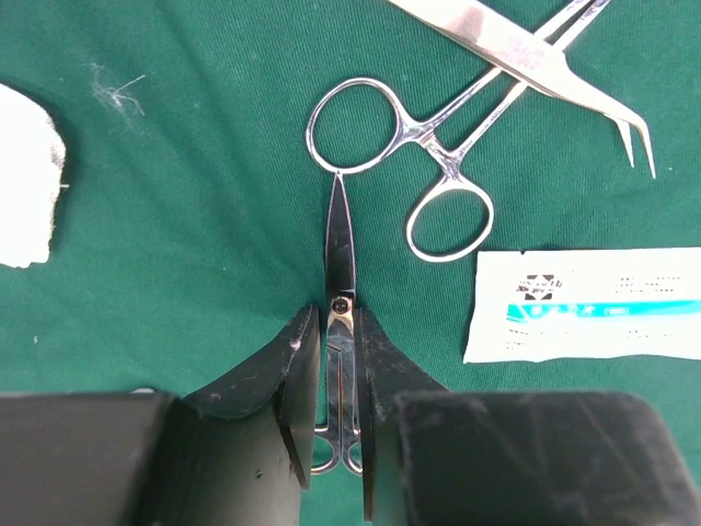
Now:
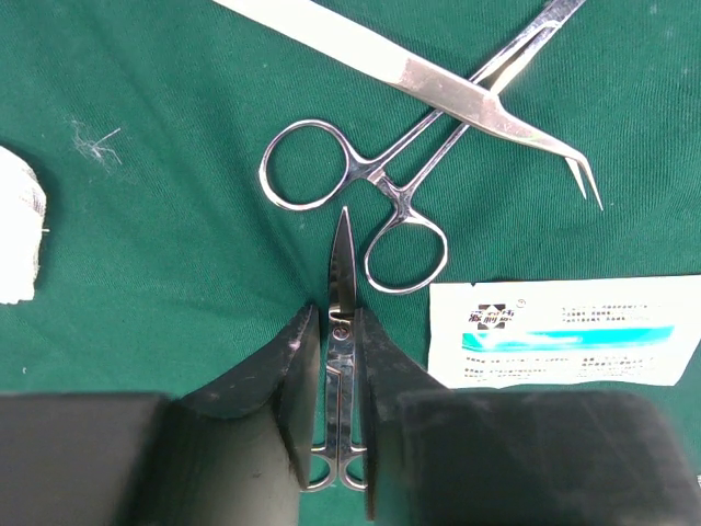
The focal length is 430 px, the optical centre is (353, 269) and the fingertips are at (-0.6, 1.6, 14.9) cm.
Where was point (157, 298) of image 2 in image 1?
[179, 263]
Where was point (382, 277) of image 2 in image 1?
[426, 245]
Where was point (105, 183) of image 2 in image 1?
[125, 136]
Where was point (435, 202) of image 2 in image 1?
[486, 165]
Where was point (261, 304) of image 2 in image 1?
[286, 271]
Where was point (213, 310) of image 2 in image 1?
[236, 279]
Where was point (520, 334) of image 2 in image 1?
[567, 306]
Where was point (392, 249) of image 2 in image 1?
[437, 215]
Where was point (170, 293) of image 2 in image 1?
[193, 258]
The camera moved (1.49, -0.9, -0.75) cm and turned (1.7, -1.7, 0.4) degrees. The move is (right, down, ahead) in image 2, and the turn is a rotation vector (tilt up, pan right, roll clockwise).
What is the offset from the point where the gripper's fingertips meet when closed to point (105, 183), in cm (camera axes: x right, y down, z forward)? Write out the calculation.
Match in image 1: (125, 136)
Lens distortion: small
Corrected for the turn = (125, 136) rotated by (-1.7, 1.7, -0.4) degrees = (142, 153)
Disparity in x = 142 - 105 = 37 px
Pixels from centre = 142 - 353 = -211 px
Depth = (focal length * move right - pixels from centre * move ahead) / disparity = (430 * 1.49 - (-211) * (-0.75)) / 37 = (640.7 - 158.25) / 37 = 482.45 / 37 = 13.0 cm
Right of the camera = (x - centre x) * depth / focal length = (105 - 353) * 13.0 / 430 = -7.5 cm
Down from the camera = (y - centre y) * depth / focal length = (183 - 269) * 13.0 / 430 = -2.6 cm
Offset = (right, down, depth) - fingertips = (-7.5, -2.6, 13.0) - (-0.6, 1.6, 14.9) = (-6.9, -4.2, -1.9) cm
If I closed now, would that point be between the fingertips? no
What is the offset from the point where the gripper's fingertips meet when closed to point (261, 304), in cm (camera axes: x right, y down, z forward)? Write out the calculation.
Match in image 1: (286, 271)
Lens distortion: small
Corrected for the turn = (286, 271) rotated by (-1.7, 1.7, -0.4) degrees = (299, 284)
Disparity in x = 299 - 261 = 38 px
Pixels from centre = 299 - 353 = -54 px
Depth = (focal length * move right - pixels from centre * move ahead) / disparity = (430 * 1.49 - (-54) * (-0.75)) / 38 = (640.7 - 40.5) / 38 = 600.2 / 38 = 15.8 cm
Right of the camera = (x - centre x) * depth / focal length = (261 - 353) * 15.8 / 430 = -3.4 cm
Down from the camera = (y - centre y) * depth / focal length = (304 - 269) * 15.8 / 430 = 1.3 cm
Offset = (right, down, depth) - fingertips = (-3.4, 1.3, 15.8) - (-0.6, 1.6, 14.9) = (-2.8, -0.3, 0.9) cm
If I closed now, would that point be between the fingertips? maybe
